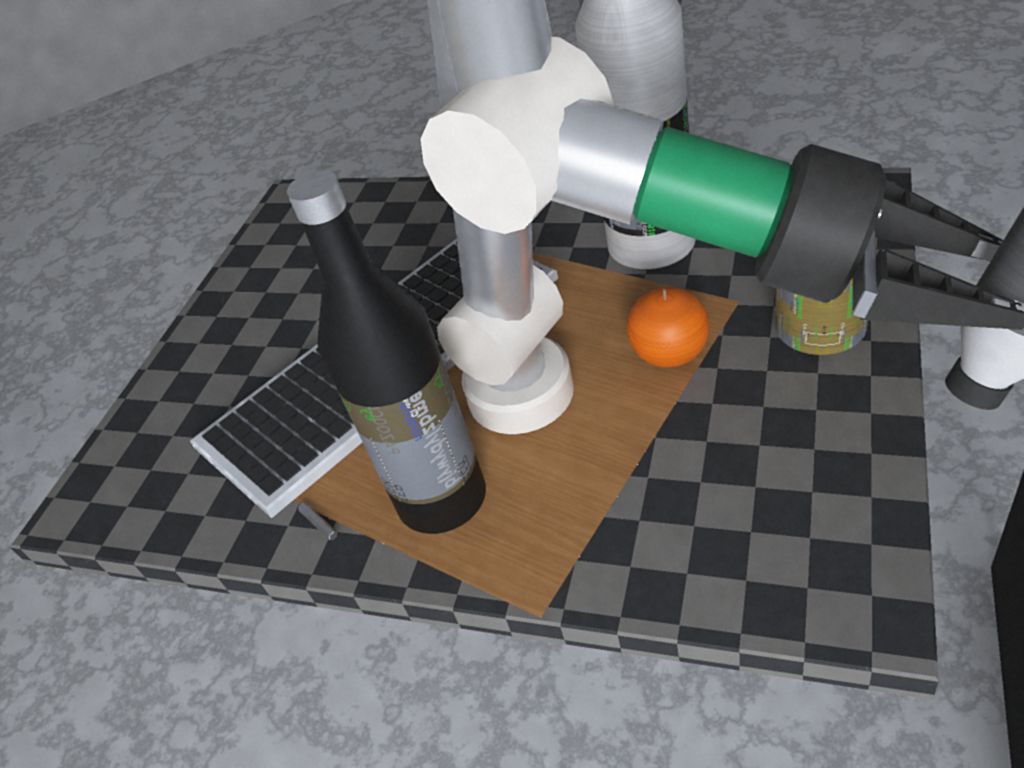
What's the camera depth reading for the point at (x=551, y=374)? A rough figure will do.
Answer:
0.75 m
Give the 3D distance separating the point at (x=311, y=116) and the point at (x=522, y=274). A rough figure will do.
Answer:
2.39 m
What's the depth to the point at (x=168, y=335)? A rough figure will do.
Answer:
0.96 m
Checking: how far is the bottle at (x=388, y=370) from the point at (x=654, y=249)? A rough figure will do.
Answer:
0.37 m
In this picture, how far from the camera is the bottle at (x=388, y=370)? A rough figure will do.
Answer:
0.58 m
Estimate the camera's range to the point at (x=522, y=274). A rough figure will do.
Answer:
0.66 m
between the point at (x=311, y=116) and the point at (x=654, y=249) which is further from camera
Answer:
The point at (x=311, y=116)
In the actual world, the point at (x=551, y=374) is how far from the point at (x=648, y=510)? A rough figure will do.
Answer:
0.14 m
